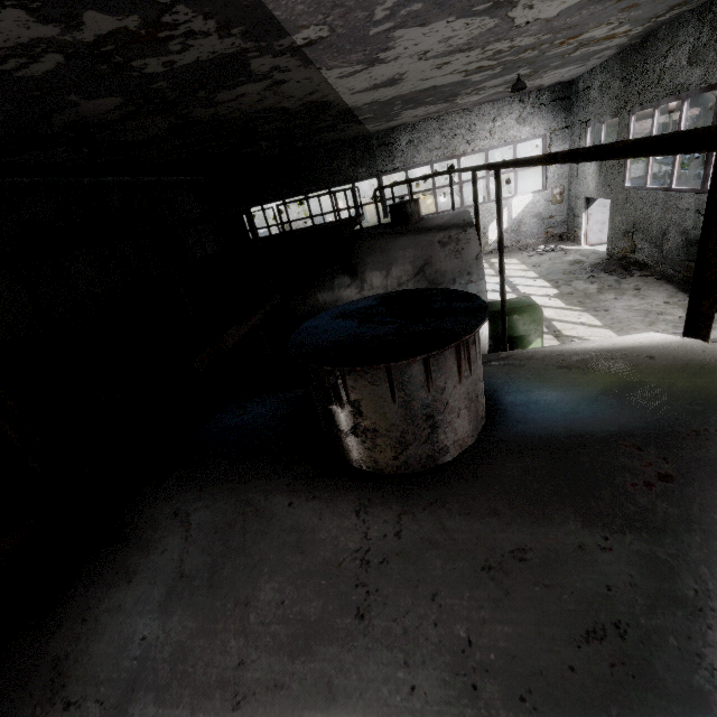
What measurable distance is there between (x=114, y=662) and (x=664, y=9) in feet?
47.3

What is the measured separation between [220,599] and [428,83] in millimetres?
12833

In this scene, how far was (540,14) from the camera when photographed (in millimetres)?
6934

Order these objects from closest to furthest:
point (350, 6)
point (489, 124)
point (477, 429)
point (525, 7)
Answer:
1. point (477, 429)
2. point (350, 6)
3. point (525, 7)
4. point (489, 124)

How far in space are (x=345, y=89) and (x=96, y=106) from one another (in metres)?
5.47

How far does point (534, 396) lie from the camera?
1.49 meters

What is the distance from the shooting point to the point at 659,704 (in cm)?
80

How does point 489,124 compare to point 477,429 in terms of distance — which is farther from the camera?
point 489,124

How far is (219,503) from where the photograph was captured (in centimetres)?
140

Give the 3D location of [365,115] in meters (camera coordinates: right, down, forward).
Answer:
(0.26, -8.68, 12.84)

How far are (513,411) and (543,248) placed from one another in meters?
19.8

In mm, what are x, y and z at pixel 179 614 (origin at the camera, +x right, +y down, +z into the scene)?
(-575, 824, 1153)

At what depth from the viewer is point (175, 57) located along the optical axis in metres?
5.21

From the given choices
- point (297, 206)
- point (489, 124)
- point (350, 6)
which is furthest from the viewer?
point (297, 206)

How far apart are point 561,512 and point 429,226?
7529 millimetres

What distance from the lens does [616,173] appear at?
13391 millimetres

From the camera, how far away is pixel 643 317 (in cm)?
961

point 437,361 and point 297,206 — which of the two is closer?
point 437,361

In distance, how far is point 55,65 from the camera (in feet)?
15.3

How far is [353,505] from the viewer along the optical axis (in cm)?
126

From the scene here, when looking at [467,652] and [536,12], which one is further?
[536,12]

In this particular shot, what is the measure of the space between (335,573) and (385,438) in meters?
0.44

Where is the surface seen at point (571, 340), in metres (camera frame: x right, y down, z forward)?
(5.54, -0.48, 9.30)
